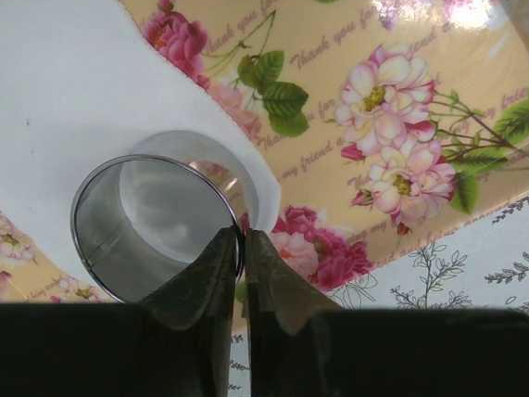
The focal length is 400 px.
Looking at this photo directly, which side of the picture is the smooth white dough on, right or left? left
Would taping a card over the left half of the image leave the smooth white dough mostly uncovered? no
